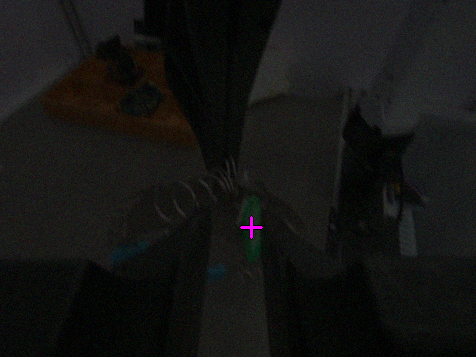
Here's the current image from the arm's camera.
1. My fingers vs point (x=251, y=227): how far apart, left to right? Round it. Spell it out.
Right one centimetre.
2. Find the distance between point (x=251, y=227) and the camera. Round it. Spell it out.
Sixteen centimetres.
